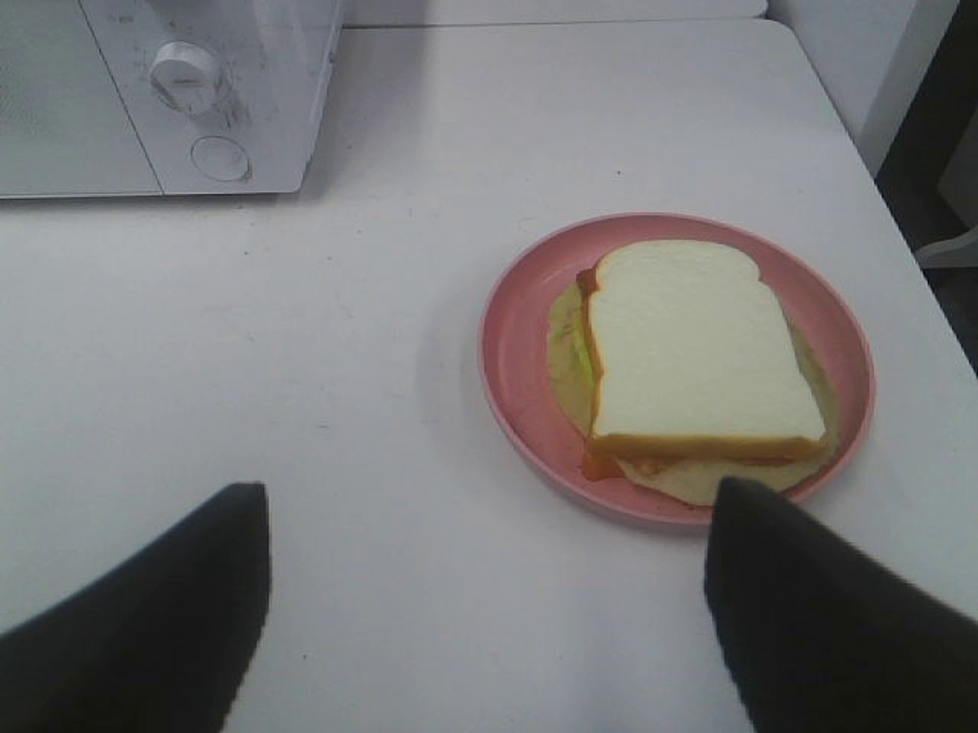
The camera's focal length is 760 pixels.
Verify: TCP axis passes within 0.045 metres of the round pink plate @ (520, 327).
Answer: no
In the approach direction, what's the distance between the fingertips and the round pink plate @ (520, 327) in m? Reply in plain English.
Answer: Along the gripper's pointing direction, the round pink plate @ (520, 327) lies ahead of the fingertips by 0.306 metres.
